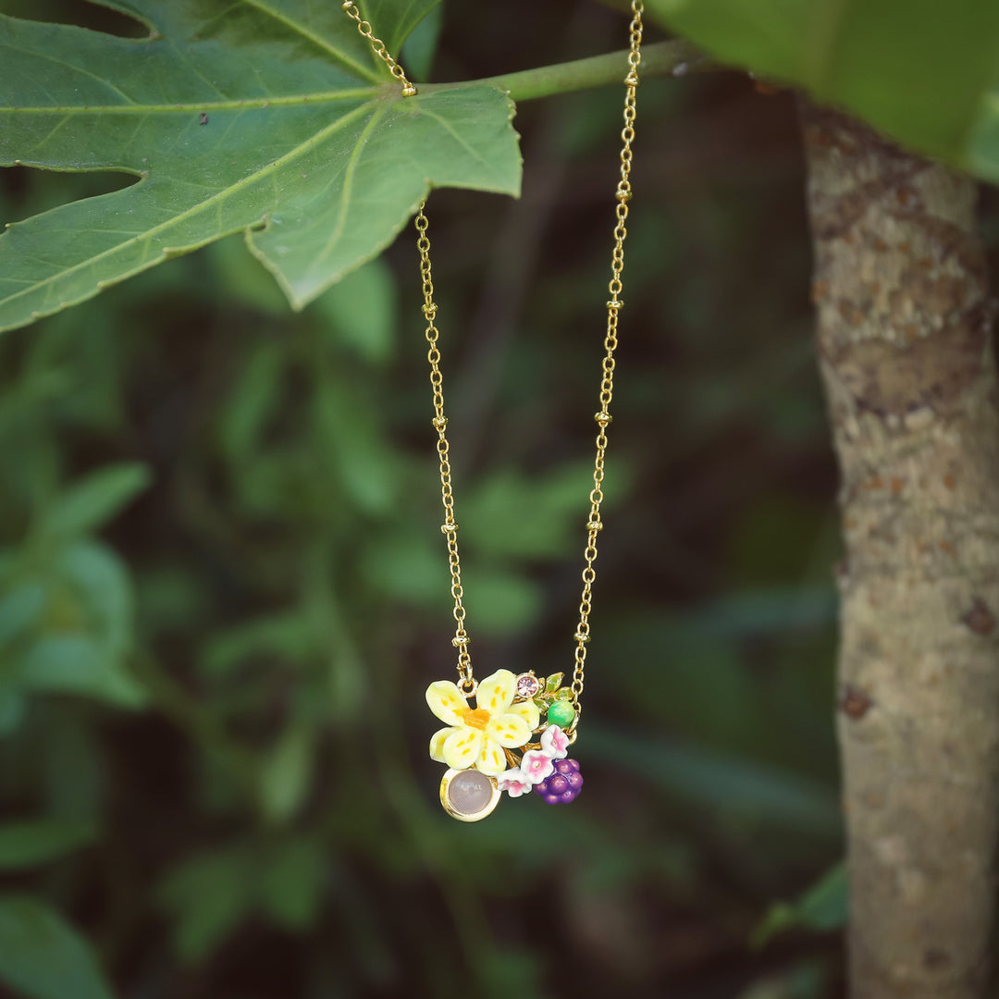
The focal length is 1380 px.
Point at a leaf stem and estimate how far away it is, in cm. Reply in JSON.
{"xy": [589, 71], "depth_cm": 19.6}
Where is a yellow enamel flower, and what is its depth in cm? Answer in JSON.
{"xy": [479, 723], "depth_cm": 21.9}
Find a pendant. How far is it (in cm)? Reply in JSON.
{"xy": [502, 744], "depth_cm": 21.7}
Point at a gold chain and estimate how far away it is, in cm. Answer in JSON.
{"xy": [445, 451], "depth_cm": 23.4}
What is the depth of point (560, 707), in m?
0.223
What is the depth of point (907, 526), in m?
0.211
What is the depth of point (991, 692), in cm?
21.9
